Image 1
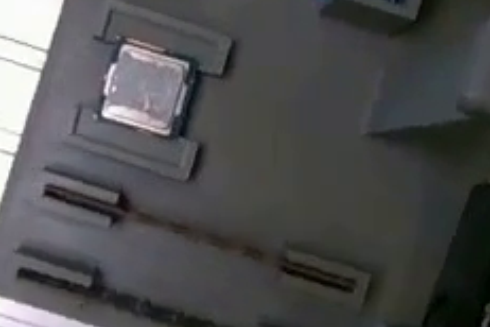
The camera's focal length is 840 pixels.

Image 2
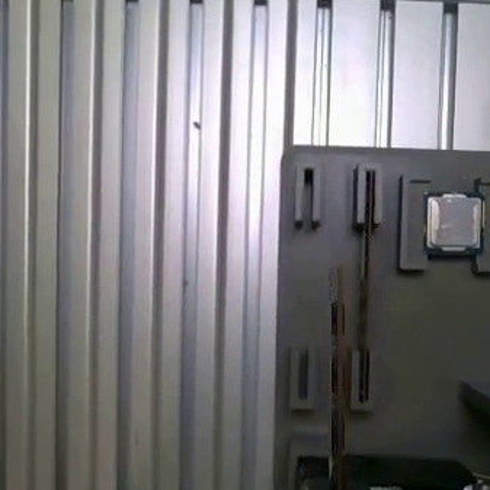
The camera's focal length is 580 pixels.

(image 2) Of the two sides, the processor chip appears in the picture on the right.
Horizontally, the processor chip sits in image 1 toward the left.
